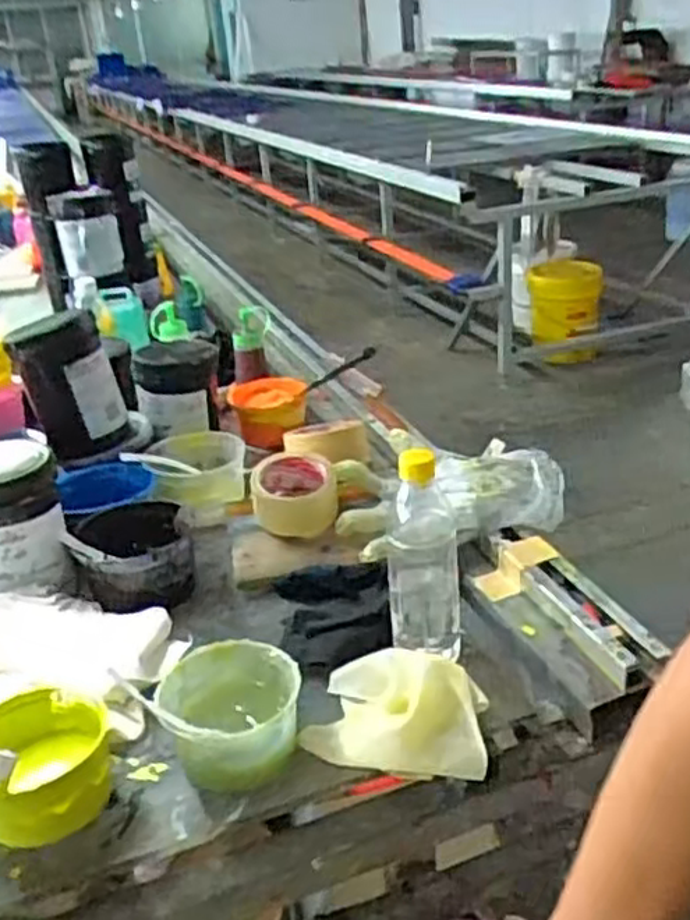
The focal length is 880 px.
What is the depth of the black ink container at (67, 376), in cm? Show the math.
Endpoints: (44, 317), (100, 454)
True size: about 19.9 cm
Apparent size = sqrt((100 - 44)^2 + (454 - 317)^2) = 148 px
Depth = focal length * true size / apparent size = 880 * 19.9 / 148 = 118.3 cm
